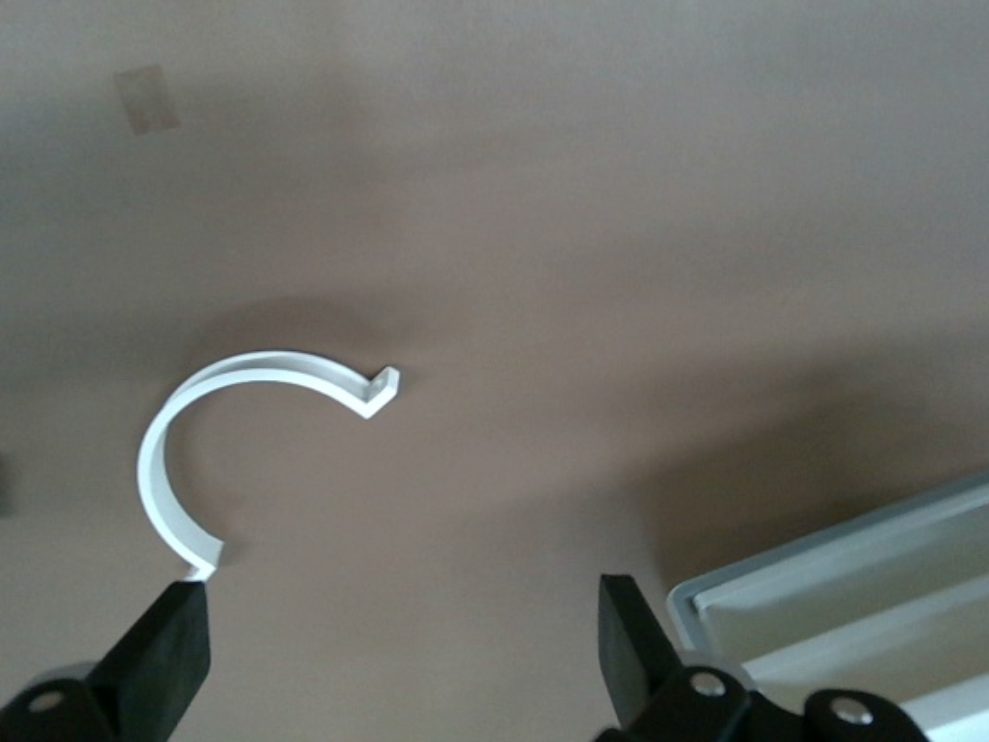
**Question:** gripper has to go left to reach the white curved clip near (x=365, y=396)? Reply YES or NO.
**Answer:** YES.

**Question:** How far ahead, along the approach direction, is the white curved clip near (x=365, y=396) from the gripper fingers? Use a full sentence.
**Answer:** Along the tool axis, the white curved clip near (x=365, y=396) sits beyond the tool tip by 22.1 cm.

